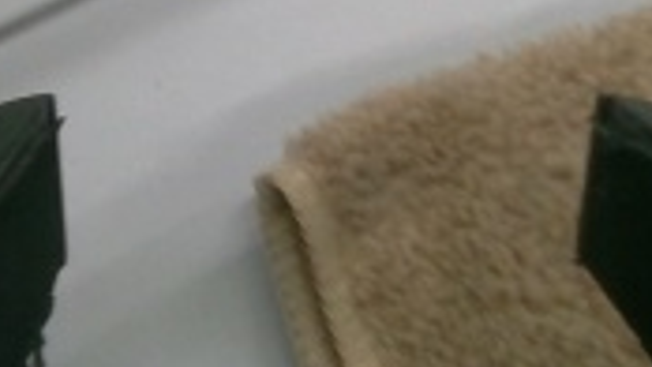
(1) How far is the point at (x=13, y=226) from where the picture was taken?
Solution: around 3.1 in
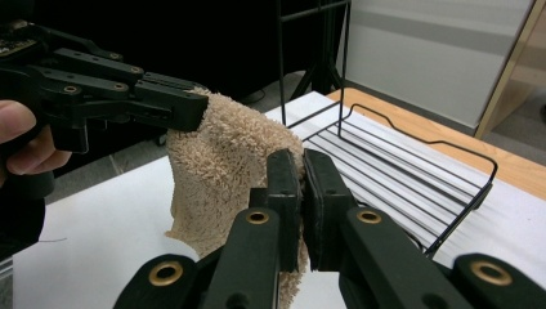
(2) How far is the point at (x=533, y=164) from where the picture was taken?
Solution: around 14.6 in
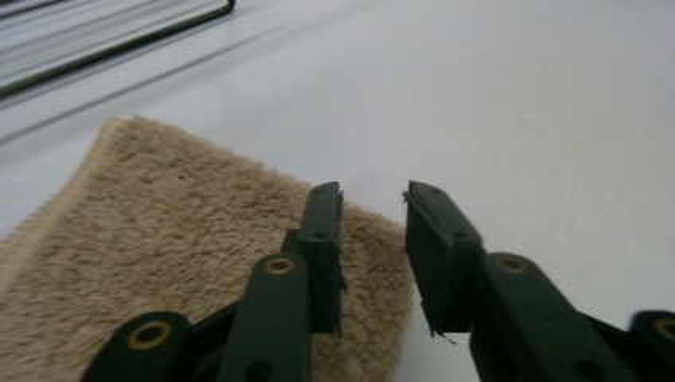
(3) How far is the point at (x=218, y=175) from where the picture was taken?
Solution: around 4.9 in
